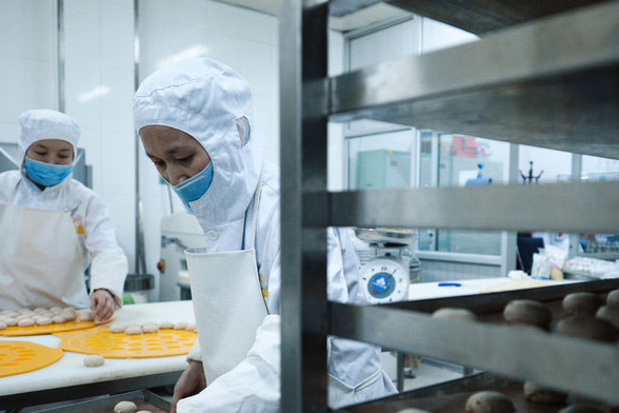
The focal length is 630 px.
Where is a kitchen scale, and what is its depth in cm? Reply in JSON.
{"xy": [385, 263], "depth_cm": 273.2}
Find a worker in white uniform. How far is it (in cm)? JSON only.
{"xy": [235, 290], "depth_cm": 121.8}
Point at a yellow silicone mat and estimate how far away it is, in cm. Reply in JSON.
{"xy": [16, 330], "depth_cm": 175.7}
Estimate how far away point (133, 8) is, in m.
3.655
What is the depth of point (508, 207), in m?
0.525
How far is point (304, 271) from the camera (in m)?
0.656
